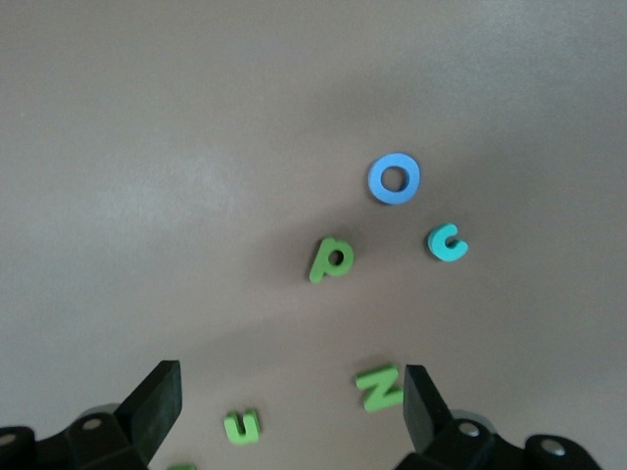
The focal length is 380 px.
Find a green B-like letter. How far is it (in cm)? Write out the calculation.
Position in the image: (323, 266)
Opposite edges: (315, 257), (349, 269)
Size in pixels = √((349 - 315)² + (269 - 257)²) = 36 px
Real size ≈ 2.5 cm
Depth = focal length × real size / size in pixels = 380 × 2.5 / 36 = 26.4 cm
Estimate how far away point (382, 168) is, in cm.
24.5
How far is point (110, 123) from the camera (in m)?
0.239
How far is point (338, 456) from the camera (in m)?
0.302
